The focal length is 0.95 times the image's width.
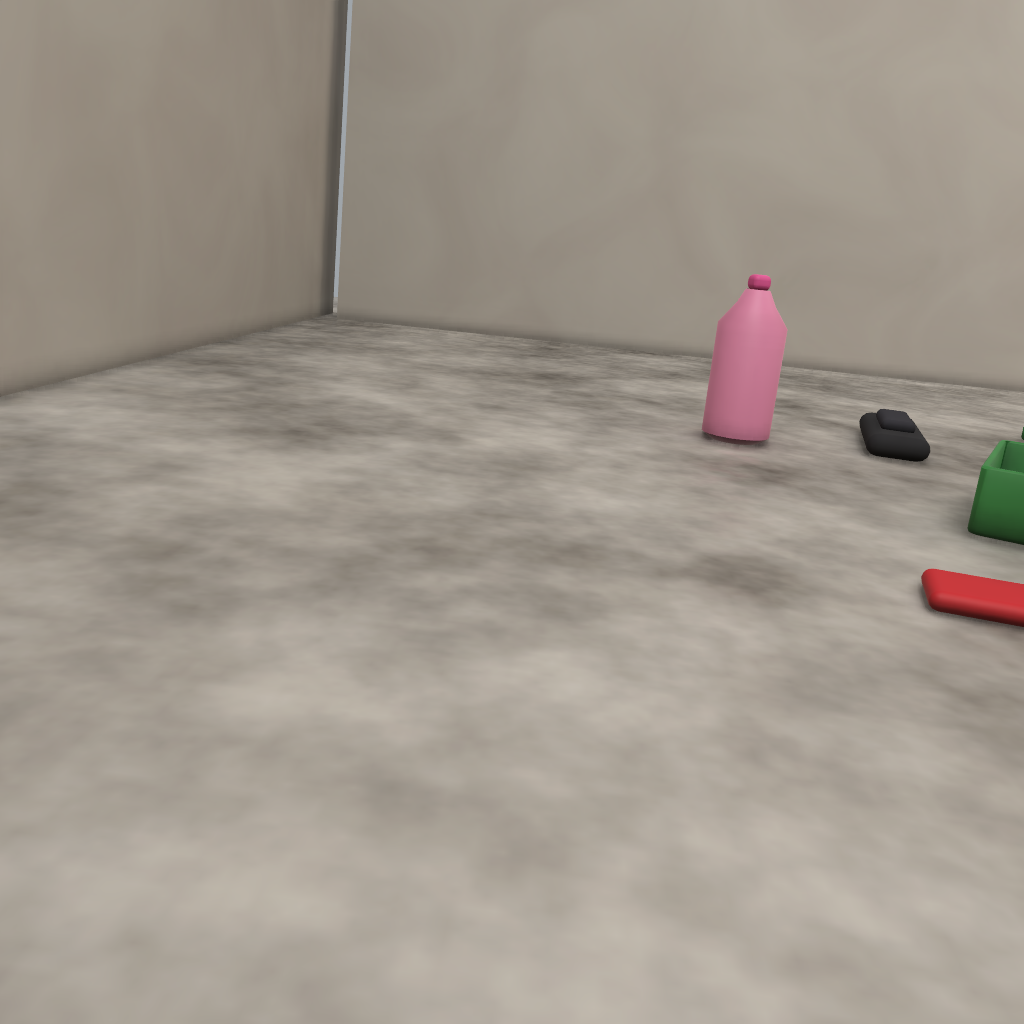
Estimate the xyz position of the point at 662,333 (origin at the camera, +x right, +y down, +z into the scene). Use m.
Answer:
(0.405, -0.481, 2.647)

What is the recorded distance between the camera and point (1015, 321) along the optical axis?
8.423ft

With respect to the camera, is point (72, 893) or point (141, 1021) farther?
point (72, 893)

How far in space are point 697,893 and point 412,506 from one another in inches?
23.01

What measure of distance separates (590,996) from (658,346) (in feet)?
7.928

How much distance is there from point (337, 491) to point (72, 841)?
1.927ft

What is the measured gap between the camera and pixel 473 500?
989 mm

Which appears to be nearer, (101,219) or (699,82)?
(101,219)

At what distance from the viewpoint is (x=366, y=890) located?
15.49 inches

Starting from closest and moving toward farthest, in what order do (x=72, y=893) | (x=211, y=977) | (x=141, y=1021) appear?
(x=141, y=1021)
(x=211, y=977)
(x=72, y=893)

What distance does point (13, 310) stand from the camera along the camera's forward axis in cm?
125.9

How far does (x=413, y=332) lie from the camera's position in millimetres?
2546

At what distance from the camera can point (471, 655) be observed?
2.046 feet

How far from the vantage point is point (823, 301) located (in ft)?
8.505

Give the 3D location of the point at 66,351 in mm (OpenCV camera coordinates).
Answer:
(-634, -229, 1400)

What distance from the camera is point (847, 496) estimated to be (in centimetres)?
117.6

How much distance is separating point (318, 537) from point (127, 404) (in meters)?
0.594

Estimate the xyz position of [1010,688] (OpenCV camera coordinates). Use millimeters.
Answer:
(334, 118, 658)

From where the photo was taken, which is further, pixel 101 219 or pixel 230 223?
pixel 230 223

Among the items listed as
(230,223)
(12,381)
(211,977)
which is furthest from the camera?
(230,223)

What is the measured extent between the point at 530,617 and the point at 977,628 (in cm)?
35.7

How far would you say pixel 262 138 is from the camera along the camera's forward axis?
6.887 ft

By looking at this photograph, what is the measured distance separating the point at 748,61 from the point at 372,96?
95.9 centimetres
